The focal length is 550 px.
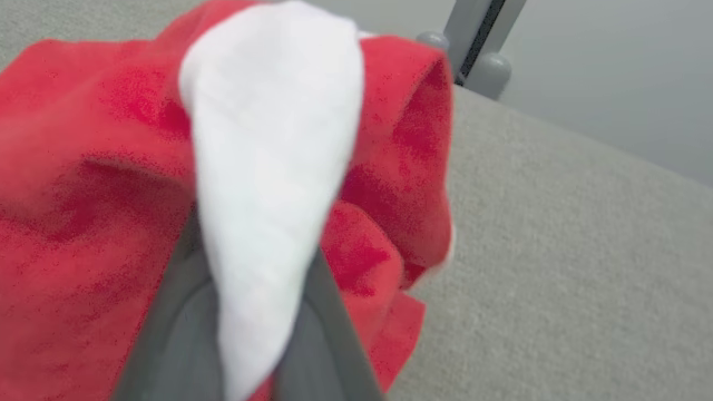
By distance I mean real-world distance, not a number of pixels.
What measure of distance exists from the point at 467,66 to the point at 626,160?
325mm

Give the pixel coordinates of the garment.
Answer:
[273,198]

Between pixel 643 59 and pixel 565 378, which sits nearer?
pixel 565 378

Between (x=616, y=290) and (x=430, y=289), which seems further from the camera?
(x=616, y=290)

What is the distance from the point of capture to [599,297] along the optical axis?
26.4cm

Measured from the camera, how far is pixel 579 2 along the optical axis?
55.3 cm

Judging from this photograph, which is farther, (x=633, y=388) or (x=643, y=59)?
(x=643, y=59)

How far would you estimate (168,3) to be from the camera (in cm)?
35.3

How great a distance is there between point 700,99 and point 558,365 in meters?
0.46

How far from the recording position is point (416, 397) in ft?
0.68

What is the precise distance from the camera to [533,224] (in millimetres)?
284

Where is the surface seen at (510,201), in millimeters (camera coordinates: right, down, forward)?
(76, -1, 294)

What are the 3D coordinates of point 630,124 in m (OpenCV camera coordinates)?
(0.282, -0.082, 0.620)

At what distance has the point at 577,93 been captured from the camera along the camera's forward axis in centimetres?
61.7

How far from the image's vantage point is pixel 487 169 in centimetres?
30.6

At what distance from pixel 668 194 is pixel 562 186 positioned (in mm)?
69

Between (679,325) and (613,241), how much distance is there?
4.6 centimetres

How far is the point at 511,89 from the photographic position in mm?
643
